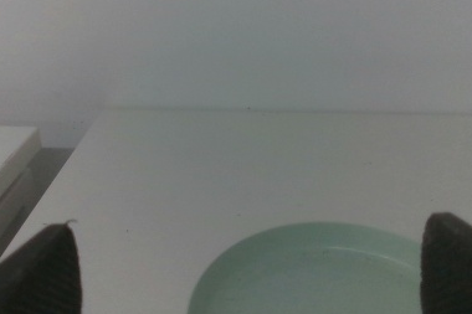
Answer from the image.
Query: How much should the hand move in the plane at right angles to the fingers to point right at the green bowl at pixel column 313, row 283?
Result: right by 5.2 centimeters, down by 17.1 centimeters
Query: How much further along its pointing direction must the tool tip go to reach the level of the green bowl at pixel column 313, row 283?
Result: 21.6 centimeters
